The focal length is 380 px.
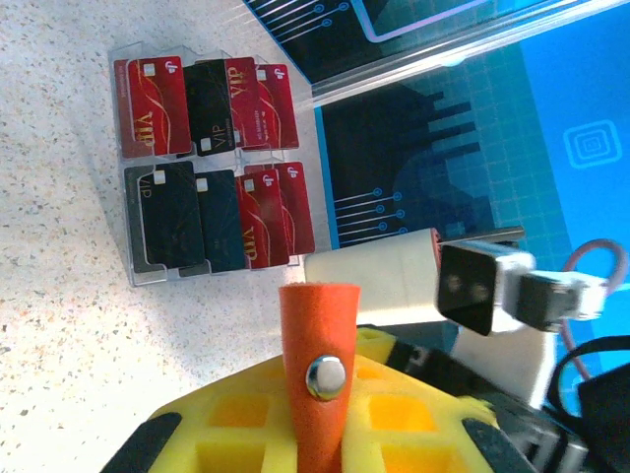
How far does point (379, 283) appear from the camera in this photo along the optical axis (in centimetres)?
55.8

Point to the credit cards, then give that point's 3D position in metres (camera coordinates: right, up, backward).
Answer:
(212,113), at (-0.090, 0.106, -0.334)

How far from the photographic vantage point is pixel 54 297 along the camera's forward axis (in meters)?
0.24

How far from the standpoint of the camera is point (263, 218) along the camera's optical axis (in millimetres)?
339

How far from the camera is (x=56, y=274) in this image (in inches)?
9.54

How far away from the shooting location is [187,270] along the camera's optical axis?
304mm

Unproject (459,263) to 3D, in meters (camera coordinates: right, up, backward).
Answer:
(0.076, -0.015, -0.201)

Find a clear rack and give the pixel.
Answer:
(138, 271)

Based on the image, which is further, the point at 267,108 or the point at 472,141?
the point at 472,141

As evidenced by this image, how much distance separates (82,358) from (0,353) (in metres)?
0.05

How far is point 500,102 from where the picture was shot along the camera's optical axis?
0.73 meters

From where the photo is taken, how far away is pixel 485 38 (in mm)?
737

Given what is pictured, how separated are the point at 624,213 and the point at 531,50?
0.35 m

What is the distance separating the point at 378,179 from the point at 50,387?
0.69m

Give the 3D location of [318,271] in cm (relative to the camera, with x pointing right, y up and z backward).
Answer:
(0.5, -5.5, -60.1)

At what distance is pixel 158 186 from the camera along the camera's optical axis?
30.6 cm

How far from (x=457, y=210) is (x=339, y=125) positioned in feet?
1.07

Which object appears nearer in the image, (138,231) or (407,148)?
(138,231)

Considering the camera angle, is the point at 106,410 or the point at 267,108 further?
the point at 267,108
